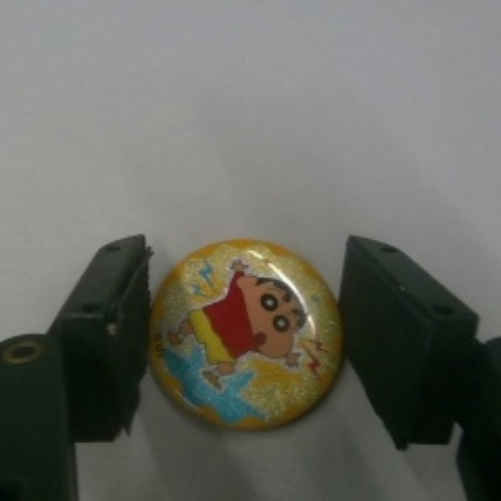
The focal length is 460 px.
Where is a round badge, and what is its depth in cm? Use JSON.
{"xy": [245, 312], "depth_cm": 10.5}
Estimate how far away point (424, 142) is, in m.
0.134
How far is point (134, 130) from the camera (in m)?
0.137
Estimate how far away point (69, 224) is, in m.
0.122
